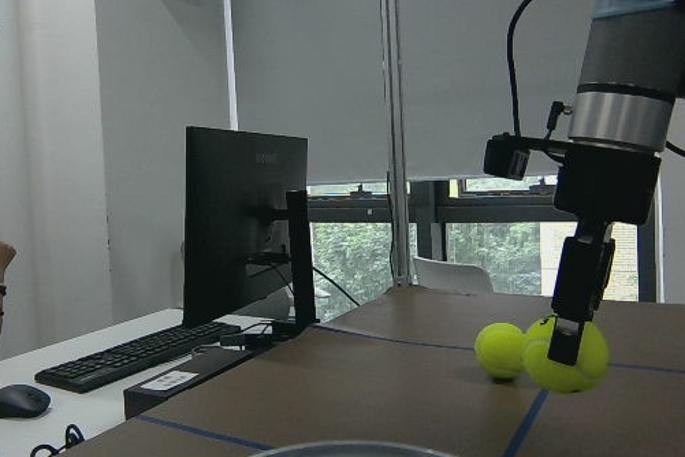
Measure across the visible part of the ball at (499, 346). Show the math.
Actual span ≈ 6.6 cm
Edge pixels: (499, 323), (499, 378)
Span in pixels = 378 − 323 = 55 px
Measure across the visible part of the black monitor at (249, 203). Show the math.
Actual span ≈ 31.1 cm
Edge pixels: (249, 133), (249, 303)
Span in pixels = 303 − 133 = 170 px
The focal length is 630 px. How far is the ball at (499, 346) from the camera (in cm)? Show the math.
Distance = focal length × actual span ÷ span in pixels = 630 × 6.6 ÷ 55 = 75.6 cm
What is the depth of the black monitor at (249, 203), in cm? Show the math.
Distance = focal length × actual span ÷ span in pixels = 630 × 31.1 ÷ 170 = 115.3 cm
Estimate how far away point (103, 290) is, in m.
2.31
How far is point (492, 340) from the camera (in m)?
0.79
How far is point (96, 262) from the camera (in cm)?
231.3
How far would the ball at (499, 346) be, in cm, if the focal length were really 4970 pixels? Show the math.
Distance = focal length × actual span ÷ span in pixels = 4970 × 6.6 ÷ 55 = 596.4 cm
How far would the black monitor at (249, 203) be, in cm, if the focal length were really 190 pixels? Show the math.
Distance = focal length × actual span ÷ span in pixels = 190 × 31.1 ÷ 170 = 34.8 cm
